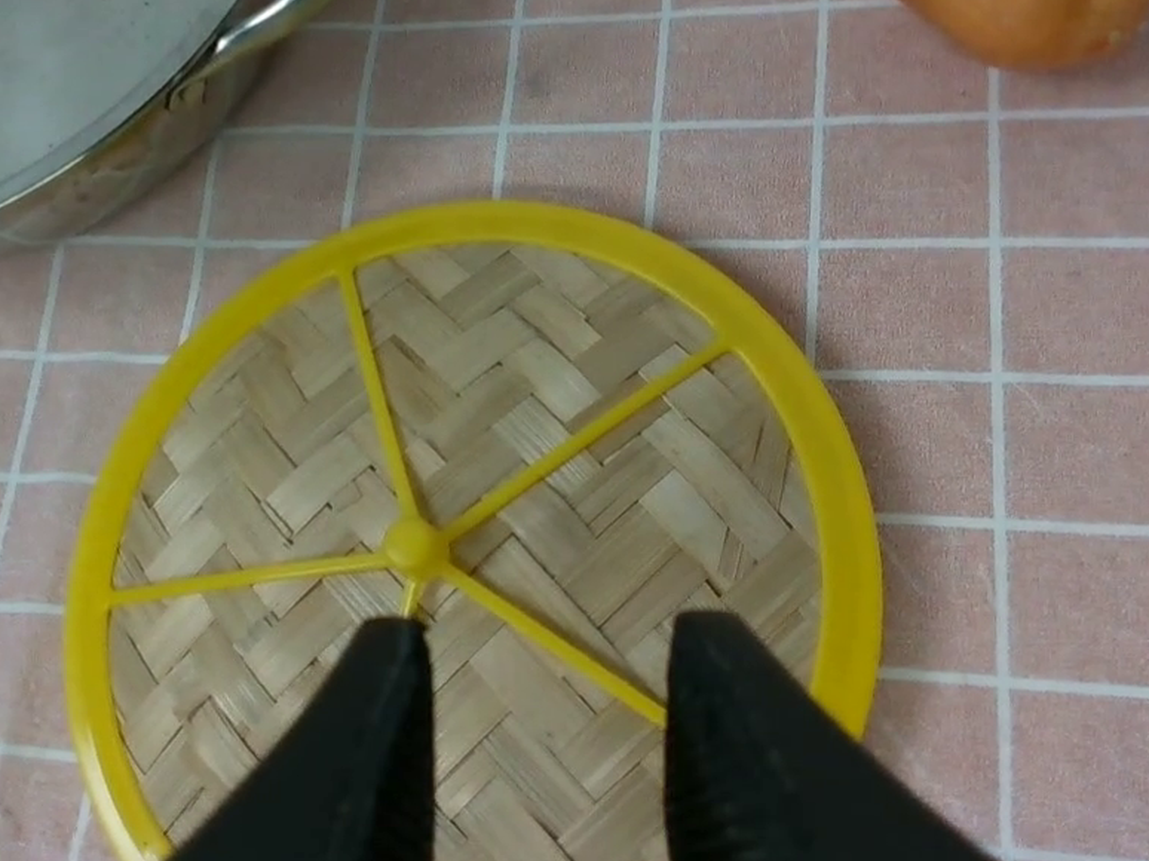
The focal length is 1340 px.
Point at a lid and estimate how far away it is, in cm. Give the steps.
Position in the image: (486, 431)
Edges: (77, 538), (878, 538)
Size in the image = 878 - 77 = 801 px
Actual size ≈ 22.3 cm
Distance = focal length × actual size / size in the image = 1340 × 22.3 / 801 = 37.3 cm
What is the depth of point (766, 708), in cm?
9.6
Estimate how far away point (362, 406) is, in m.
0.375
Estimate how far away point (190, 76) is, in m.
0.375
